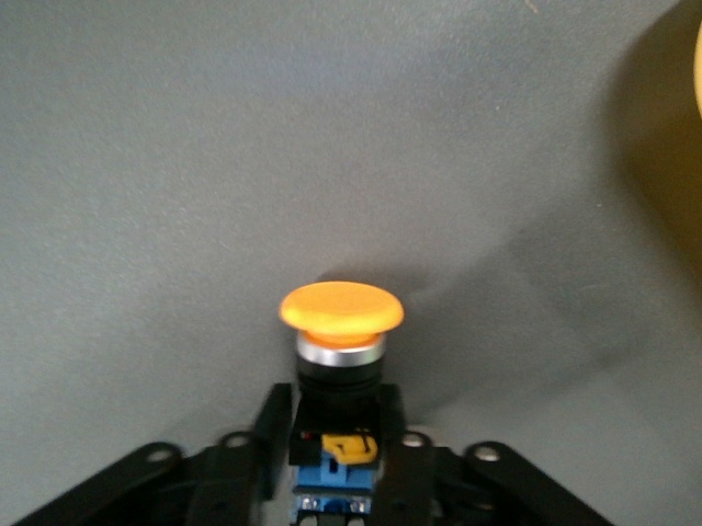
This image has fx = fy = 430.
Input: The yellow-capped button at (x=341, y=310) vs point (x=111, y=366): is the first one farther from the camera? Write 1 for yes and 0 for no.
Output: 0
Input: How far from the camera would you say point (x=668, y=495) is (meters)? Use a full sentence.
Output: The camera sees point (x=668, y=495) at a depth of 0.175 meters.
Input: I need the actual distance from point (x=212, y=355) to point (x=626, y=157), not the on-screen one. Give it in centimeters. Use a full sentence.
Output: The distance separating point (x=212, y=355) and point (x=626, y=157) is roughly 16.5 centimeters.
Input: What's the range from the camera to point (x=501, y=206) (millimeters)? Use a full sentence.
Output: Point (x=501, y=206) appears at a camera distance of 149 millimeters.
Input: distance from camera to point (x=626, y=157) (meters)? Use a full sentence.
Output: The range from the camera to point (x=626, y=157) is 0.142 meters.
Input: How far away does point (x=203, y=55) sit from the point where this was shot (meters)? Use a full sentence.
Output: Looking through the camera, point (x=203, y=55) is about 0.140 meters away.
